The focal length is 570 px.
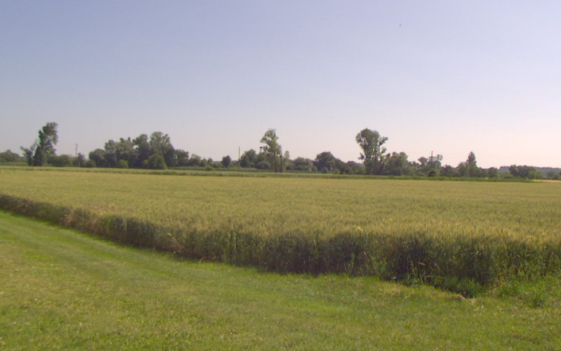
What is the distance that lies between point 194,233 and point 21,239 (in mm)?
5444

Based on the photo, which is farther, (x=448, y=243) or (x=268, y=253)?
(x=268, y=253)

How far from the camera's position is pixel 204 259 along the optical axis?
12983 millimetres

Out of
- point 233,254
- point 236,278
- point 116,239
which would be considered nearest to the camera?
point 236,278

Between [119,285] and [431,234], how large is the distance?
4.90 m

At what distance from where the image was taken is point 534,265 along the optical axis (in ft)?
25.8

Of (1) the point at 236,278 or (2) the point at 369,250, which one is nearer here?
(2) the point at 369,250

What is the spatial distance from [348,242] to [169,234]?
563cm

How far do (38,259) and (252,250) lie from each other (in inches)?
179

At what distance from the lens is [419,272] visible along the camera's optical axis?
8329 mm

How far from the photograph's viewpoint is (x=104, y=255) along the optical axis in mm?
13300

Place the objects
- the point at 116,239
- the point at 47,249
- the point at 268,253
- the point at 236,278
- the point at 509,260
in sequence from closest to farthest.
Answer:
the point at 509,260 → the point at 236,278 → the point at 268,253 → the point at 47,249 → the point at 116,239

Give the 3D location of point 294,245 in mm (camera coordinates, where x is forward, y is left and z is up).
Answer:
(10706, -274, -1254)

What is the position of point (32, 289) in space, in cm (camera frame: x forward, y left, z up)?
(846, 363, -160)

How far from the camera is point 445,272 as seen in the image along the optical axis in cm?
825

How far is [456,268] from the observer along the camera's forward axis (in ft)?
26.6

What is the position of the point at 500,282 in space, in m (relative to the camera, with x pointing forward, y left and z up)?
(7.76, -3.04, -1.41)

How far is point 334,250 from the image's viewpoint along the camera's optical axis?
999 cm

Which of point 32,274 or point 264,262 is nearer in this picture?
point 32,274

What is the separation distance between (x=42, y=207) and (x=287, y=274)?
55.7ft

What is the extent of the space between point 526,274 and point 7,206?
26747mm

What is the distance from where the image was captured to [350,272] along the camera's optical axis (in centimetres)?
932

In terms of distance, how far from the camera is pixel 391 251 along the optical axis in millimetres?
9132
